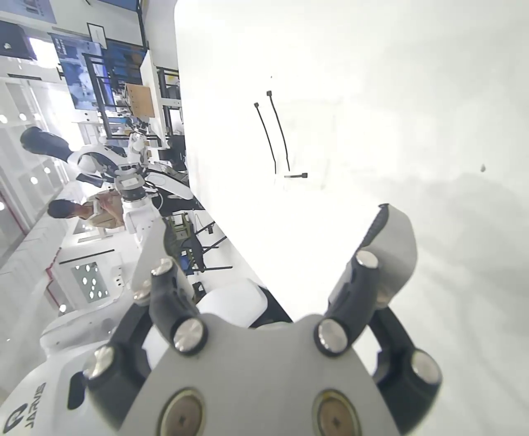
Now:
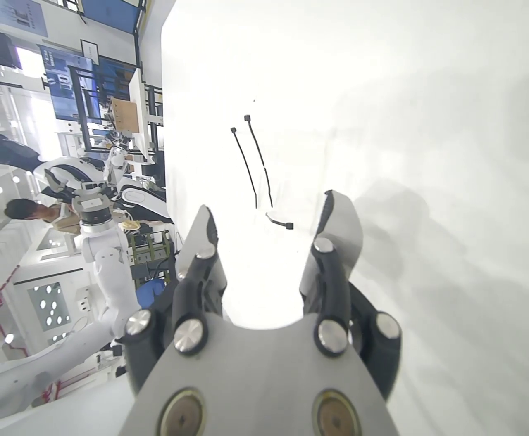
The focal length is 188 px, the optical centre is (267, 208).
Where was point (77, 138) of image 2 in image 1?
[96, 127]
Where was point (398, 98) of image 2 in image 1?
[389, 67]
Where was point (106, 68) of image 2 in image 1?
[114, 52]
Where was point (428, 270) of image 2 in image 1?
[408, 201]
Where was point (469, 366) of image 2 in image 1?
[433, 264]
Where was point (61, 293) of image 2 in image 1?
[98, 271]
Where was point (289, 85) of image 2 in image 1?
[302, 60]
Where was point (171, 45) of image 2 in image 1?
[186, 25]
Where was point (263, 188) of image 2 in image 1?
[282, 155]
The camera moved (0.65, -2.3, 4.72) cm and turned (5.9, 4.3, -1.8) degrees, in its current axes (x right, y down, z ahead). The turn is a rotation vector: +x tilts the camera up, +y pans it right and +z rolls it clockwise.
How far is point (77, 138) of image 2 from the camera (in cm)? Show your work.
Same point in image 1: (96, 127)
Lens distortion: too large to triangulate
Estimated depth ≈ 421.9 cm
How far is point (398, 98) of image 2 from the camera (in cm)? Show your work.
Same point in image 1: (389, 67)
Lens distortion: small
Corrected for the turn = (389, 67) rotated by (-5.9, -4.3, 1.8) degrees = (366, 103)
Shift in x = 366 − 398 = -32 px
Pixels from centre = 366 − 267 = 99 px
Depth = (focal length × move right − pixels from centre × move ahead) / shift = (188 × 0.65 − 99 × 4.72) / (-32) = (122.2 − 467.28) / (-32) = -345.08 / (-32) = 10.8 cm
